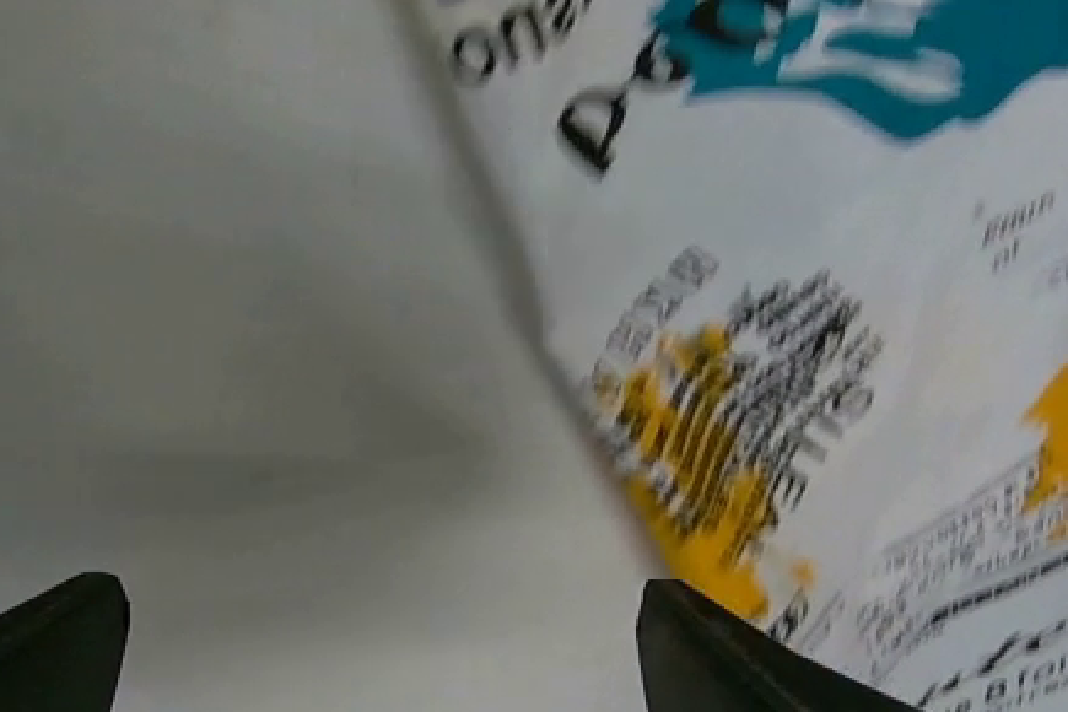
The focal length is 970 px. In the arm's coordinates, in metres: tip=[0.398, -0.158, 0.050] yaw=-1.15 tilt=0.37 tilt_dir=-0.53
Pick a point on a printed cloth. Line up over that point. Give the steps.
Printed cloth: pixel (921, 335)
Spot straight below the gripper: (327, 460)
Offset right in the image ≈ 0.125 m
Offset up in the image ≈ 0.007 m
Image right, in the arm's axes = (cos(yaw), sin(yaw)) = (cos(-1.15), sin(-1.15)) = (0.408, -0.913)
Image up, in the arm's axes = (-sin(yaw), cos(yaw)) = (0.913, 0.408)
Move = offset right × image right + offset up × image up = 0.125 × (0.408, -0.913) + 0.007 × (0.913, 0.408) = (0.057, -0.111) m
New position = tip + move = (0.398, -0.158) + (0.057, -0.111) = (0.455, -0.269) m
Length of the move = √(0.057² + (-0.111)²) = 0.125 m
Lined up already (within 0.02 m)? 0.125 ≥ 0.02, so no
